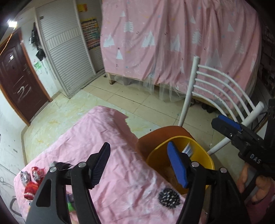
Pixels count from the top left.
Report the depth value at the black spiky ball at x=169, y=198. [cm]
~15.6 cm.
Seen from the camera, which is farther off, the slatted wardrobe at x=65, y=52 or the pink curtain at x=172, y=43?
The slatted wardrobe.
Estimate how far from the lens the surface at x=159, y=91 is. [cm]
~138.7 cm.
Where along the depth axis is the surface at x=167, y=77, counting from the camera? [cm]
~113.1 cm.
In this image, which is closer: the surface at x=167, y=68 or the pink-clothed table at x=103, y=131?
The pink-clothed table at x=103, y=131.
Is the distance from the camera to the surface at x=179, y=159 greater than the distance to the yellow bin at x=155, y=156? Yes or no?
No.
